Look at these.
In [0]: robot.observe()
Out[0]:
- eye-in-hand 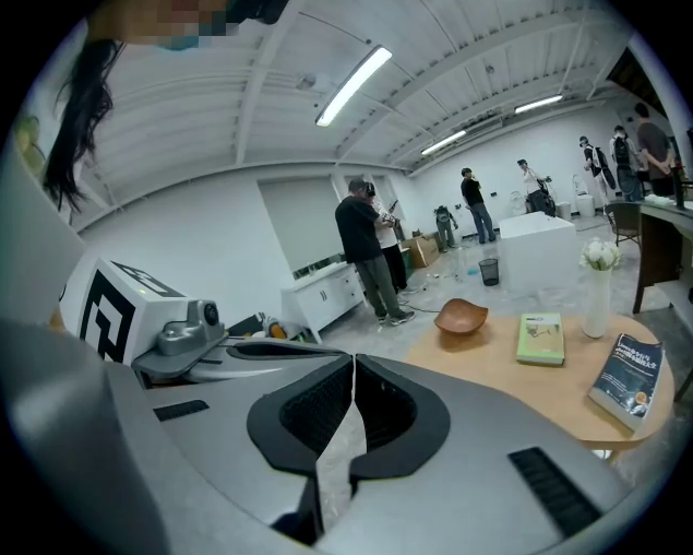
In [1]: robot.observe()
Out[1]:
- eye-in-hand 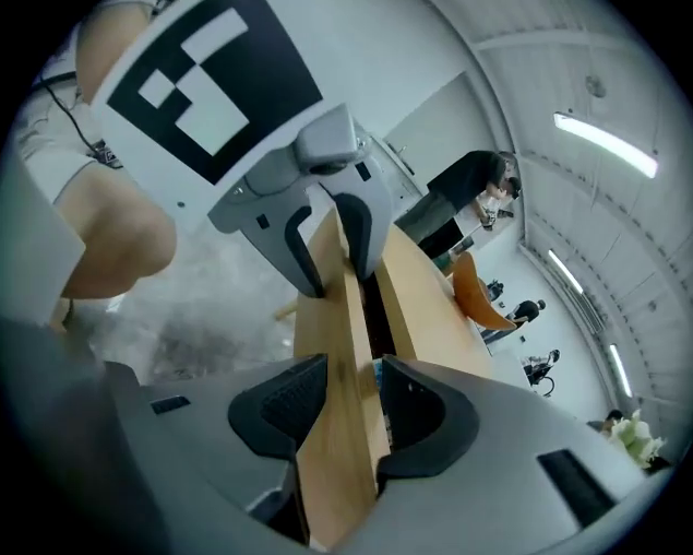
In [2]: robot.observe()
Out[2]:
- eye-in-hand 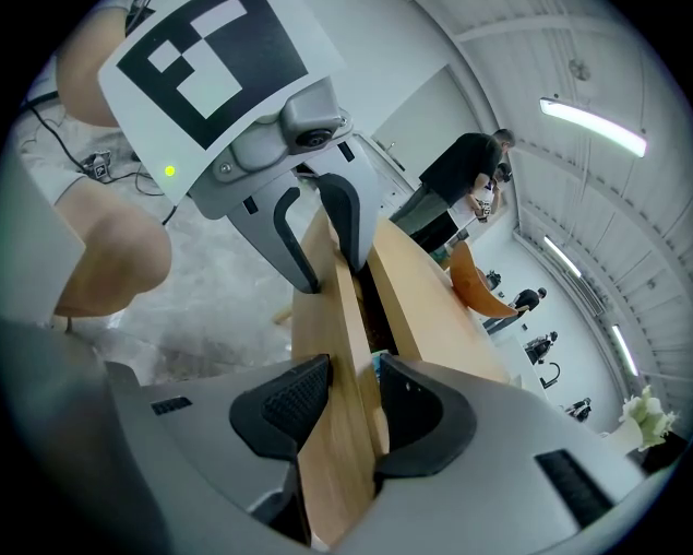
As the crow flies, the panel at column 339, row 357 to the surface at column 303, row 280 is seven centimetres.
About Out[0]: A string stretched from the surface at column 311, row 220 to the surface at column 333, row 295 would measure one hundred forty-four centimetres.
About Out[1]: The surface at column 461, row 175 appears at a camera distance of one hundred one centimetres.
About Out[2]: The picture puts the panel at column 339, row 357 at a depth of eleven centimetres.
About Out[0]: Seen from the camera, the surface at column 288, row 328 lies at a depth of two hundred twenty-six centimetres.
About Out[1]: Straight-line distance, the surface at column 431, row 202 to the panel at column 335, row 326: one hundred forty-six centimetres.
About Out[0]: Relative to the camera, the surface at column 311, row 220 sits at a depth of two hundred seventy-eight centimetres.
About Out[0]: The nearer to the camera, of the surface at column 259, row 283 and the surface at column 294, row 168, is the surface at column 259, row 283.
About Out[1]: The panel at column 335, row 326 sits twelve centimetres from the camera.
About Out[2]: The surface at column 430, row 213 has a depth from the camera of one hundred twenty-one centimetres.
